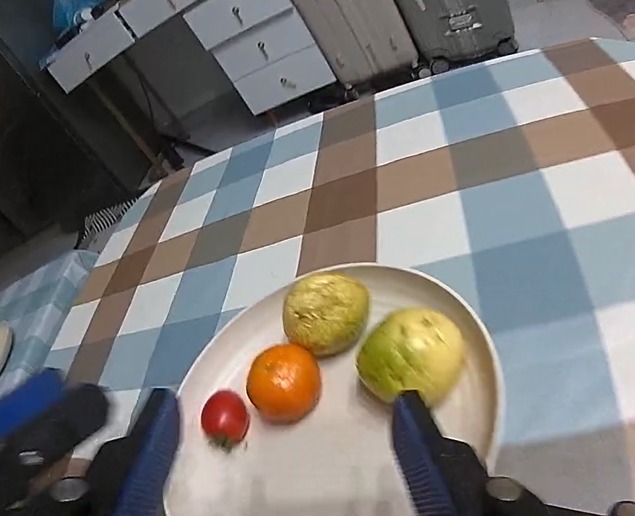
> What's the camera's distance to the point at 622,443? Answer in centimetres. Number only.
15.4
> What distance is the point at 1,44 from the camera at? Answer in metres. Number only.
1.482
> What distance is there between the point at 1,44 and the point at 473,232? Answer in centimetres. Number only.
211.2
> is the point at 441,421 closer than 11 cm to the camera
Nope
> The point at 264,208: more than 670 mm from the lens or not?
Nope
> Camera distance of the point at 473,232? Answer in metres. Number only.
0.282
